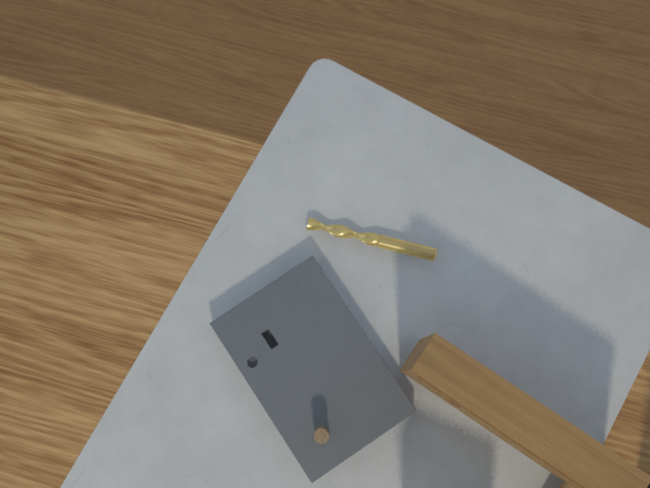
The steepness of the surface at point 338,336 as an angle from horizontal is 0 deg.
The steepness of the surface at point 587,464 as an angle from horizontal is 0 deg.
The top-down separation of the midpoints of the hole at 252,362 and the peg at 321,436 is 70 mm.
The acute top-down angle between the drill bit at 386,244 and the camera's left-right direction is 14 deg.
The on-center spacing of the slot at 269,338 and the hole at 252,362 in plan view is 20 mm.
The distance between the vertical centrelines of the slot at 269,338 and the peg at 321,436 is 75 mm.
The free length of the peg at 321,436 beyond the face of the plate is 24 mm.
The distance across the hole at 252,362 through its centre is 8 mm.
